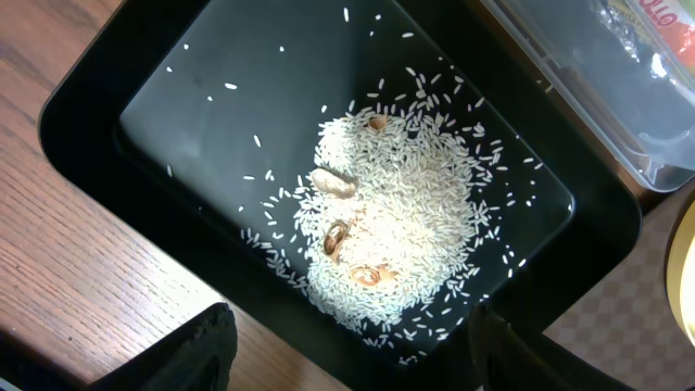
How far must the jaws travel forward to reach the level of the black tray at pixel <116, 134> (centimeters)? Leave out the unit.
12.3

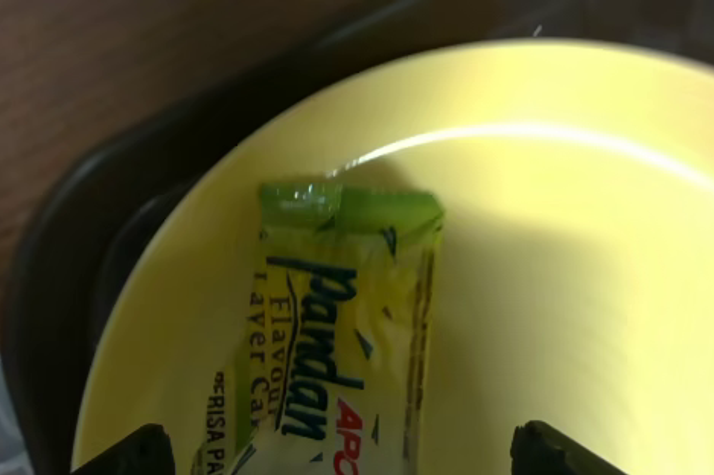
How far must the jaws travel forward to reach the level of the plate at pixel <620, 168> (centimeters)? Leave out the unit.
3.8

